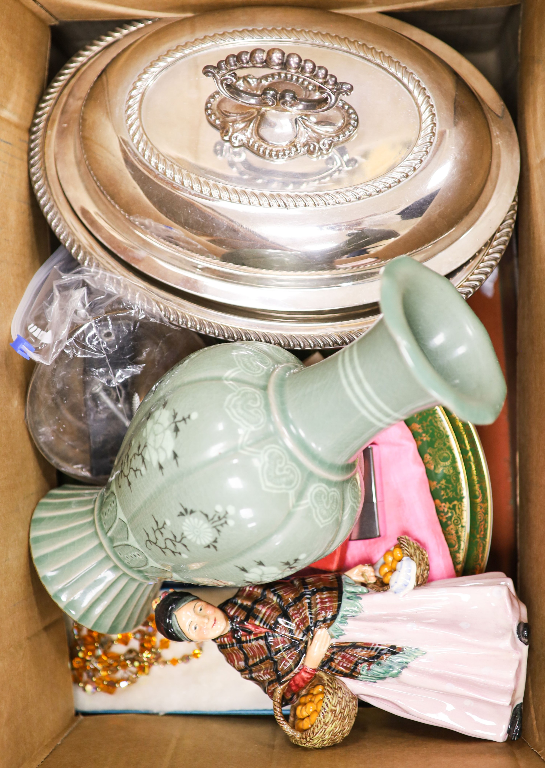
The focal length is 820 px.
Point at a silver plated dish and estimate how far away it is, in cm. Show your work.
Pixel: (276, 168)
Edges: (30, 160), (518, 172)
Span in pixels = √((518 − 30)² + (172 − 160)²) = 488 px
Physical span ≈ 29.9 cm
Distance = focal length × physical span ÷ span in pixels = 820 × 29.9 ÷ 488 = 50.2 cm
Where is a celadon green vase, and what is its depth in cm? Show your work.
Pixel: (257, 457)
Edges: (49, 587), (476, 319)
Span in pixels = √((476 − 49)² + (587 − 319)²) = 504 px
Physical span ≈ 26.1 cm
Distance = focal length × physical span ÷ span in pixels = 820 × 26.1 ÷ 504 = 42.5 cm
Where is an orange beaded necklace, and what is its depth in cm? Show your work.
Pixel: (118, 664)
Edges: (71, 663), (201, 646)
Span in pixels = √((201 − 71)² + (663 − 646)²) = 131 px
Physical span ≈ 9.5 cm
Distance = focal length × physical span ÷ span in pixels = 820 × 9.5 ÷ 131 = 59.5 cm
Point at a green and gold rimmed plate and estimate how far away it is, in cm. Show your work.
Pixel: (445, 478)
Edges: (430, 408), (465, 571)
Span in pixels = √((465 − 430)² + (571 − 408)²) = 167 px
Physical span ≈ 11.3 cm
Distance = focal length × physical span ÷ span in pixels = 820 × 11.3 ÷ 167 = 55.5 cm
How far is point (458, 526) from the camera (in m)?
0.551
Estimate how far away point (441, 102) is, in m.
0.500
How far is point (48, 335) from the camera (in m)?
0.508
